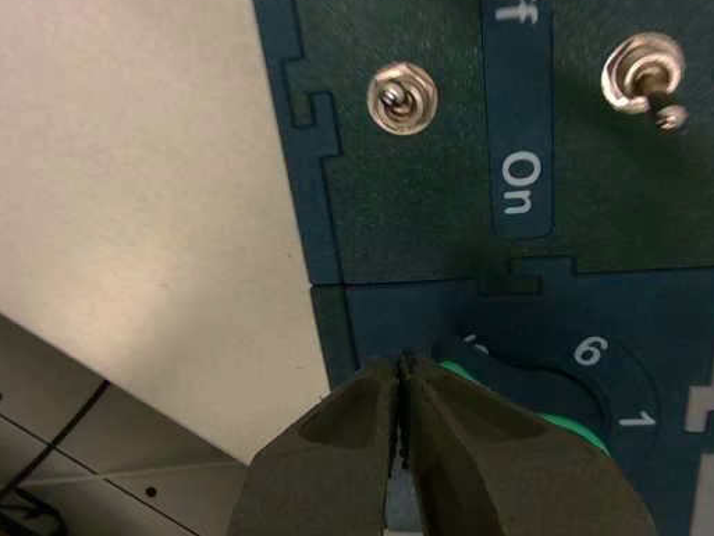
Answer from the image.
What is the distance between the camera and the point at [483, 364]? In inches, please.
6.7
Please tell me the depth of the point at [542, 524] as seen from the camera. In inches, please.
2.8
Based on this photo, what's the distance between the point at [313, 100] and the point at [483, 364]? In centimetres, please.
8.7
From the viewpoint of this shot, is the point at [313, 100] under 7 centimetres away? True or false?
false
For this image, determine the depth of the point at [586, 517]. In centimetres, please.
7.1
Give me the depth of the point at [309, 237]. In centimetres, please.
16.5
